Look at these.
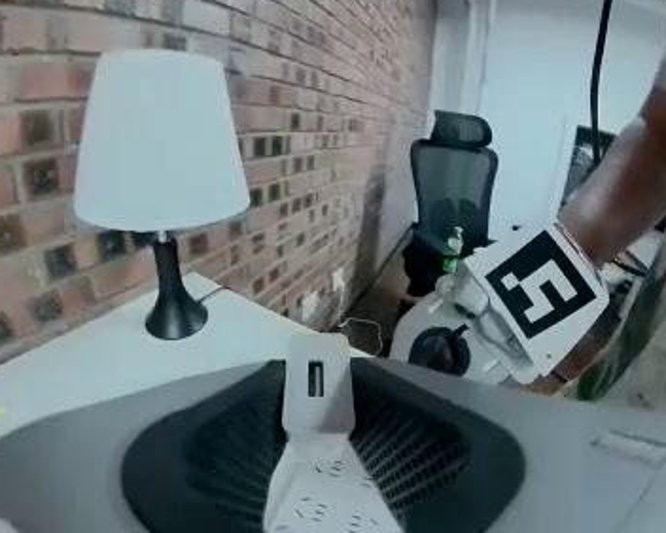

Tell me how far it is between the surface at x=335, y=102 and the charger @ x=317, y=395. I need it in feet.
3.0
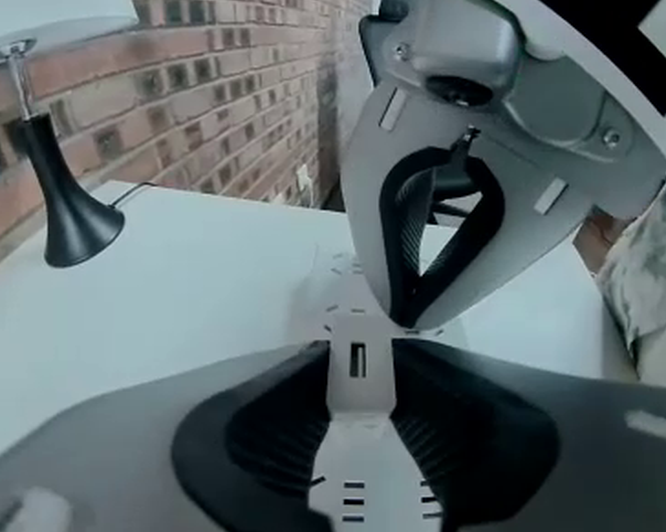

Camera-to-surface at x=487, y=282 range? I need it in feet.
0.4
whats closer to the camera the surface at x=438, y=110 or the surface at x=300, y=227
surface at x=438, y=110
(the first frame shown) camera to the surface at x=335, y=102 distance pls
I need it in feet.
2.7
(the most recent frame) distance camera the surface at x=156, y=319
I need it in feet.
0.6
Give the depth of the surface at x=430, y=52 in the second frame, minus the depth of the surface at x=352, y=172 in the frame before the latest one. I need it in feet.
-3.5
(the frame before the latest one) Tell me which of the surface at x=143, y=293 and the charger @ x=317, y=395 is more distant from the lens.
surface at x=143, y=293
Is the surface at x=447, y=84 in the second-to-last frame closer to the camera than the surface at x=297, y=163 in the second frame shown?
No
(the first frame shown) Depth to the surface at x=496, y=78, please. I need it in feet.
6.3
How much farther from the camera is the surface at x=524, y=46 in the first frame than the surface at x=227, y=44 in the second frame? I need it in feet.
4.1
